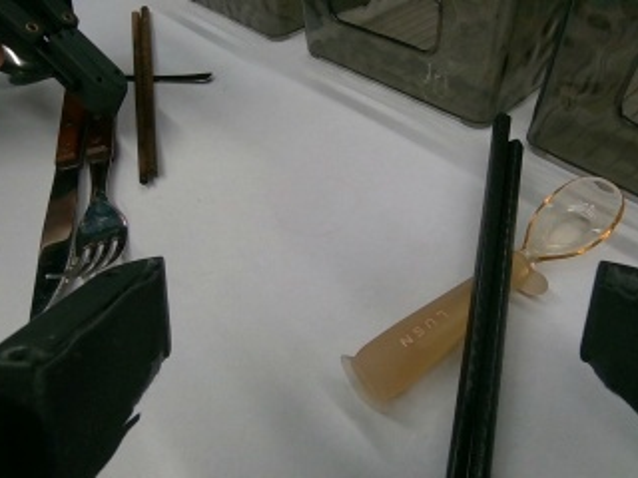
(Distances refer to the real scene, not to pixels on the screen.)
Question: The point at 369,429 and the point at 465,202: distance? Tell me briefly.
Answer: Around 108 mm.

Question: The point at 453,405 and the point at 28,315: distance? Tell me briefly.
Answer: Around 169 mm.

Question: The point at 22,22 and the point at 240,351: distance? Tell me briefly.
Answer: Around 198 mm.

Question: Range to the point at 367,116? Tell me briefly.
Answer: Roughly 246 mm from the viewpoint.

